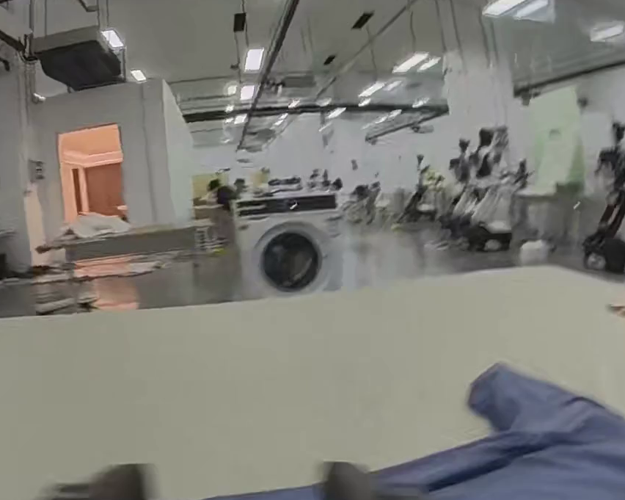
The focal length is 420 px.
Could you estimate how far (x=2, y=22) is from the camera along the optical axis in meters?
3.615

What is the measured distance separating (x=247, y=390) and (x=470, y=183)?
571.4 centimetres

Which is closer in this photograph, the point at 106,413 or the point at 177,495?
the point at 177,495

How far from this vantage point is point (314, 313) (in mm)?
1032

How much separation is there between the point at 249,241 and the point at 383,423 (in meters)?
1.889

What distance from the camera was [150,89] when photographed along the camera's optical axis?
6636 mm

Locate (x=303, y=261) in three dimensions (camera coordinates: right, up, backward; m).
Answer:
(-0.053, -0.069, -2.487)

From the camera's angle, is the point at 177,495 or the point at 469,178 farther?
the point at 469,178

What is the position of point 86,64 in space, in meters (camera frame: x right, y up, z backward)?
(-3.335, 2.981, -5.381)

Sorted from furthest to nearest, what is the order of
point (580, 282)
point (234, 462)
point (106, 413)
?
point (580, 282), point (106, 413), point (234, 462)

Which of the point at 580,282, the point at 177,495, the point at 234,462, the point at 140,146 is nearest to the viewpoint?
the point at 177,495

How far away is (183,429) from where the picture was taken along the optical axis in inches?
19.83

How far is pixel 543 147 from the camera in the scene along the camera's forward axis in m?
5.525

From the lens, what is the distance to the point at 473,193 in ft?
18.217

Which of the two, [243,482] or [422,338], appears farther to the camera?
[422,338]

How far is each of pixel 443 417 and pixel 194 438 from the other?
1.111ft

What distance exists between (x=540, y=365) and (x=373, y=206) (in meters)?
8.361

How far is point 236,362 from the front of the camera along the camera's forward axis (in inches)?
29.02

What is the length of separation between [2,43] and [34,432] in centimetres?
738.5

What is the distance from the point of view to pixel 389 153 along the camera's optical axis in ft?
30.093

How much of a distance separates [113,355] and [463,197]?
19.530 feet

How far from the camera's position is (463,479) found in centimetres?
40.1

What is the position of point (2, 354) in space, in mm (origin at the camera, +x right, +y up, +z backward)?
(-691, -228, -734)
